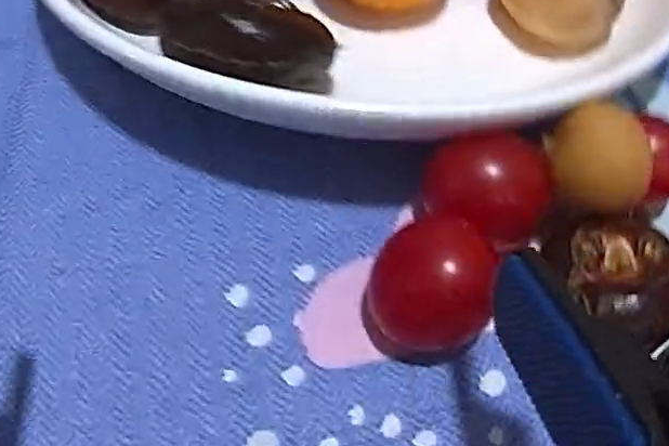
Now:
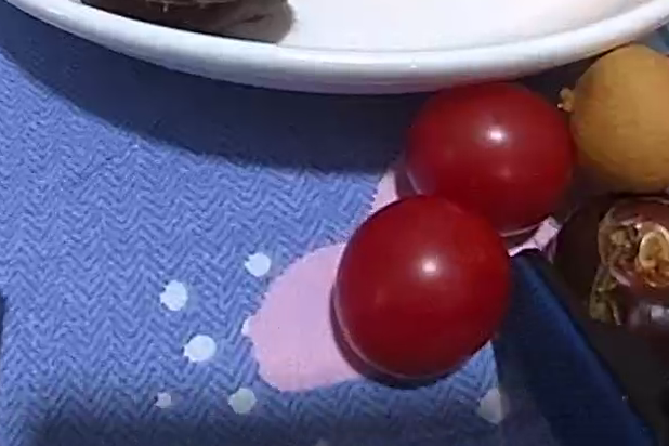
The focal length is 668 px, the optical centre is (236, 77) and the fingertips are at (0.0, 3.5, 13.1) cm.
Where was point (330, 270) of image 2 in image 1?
[363, 276]
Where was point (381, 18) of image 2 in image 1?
[404, 82]
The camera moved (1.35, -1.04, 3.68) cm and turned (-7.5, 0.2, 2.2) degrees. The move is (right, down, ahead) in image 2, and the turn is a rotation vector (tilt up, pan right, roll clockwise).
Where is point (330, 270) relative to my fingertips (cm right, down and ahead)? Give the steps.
In image 1: (363, 276)
Lens distortion: small
With the camera's turn undone = (363, 276) rotated by (7.5, -0.2, -2.2) degrees = (363, 179)
Disparity in y = 179 − 270 = -91 px
Pixels from centre = 179 − 77 = 102 px
Depth = (focal length × move down − pixels from centre × move ahead) / disparity = (668 × (-1.04) − 102 × 3.68) / (-91) = (-694.72 − 375.36) / (-91) = -1070.08 / (-91) = 11.8 cm
Right of the camera = (x − centre x) × depth / focal length = (330 − 236) × 11.8 / 668 = 1.7 cm
Down from the camera = (y − centre y) × depth / focal length = (270 − 77) × 11.8 / 668 = 3.4 cm
Offset = (right, down, depth) − fingertips = (1.7, 3.4, 11.8) − (0.0, 3.5, 13.1) = (1.7, -0.1, -1.3) cm
Between the fingers? yes
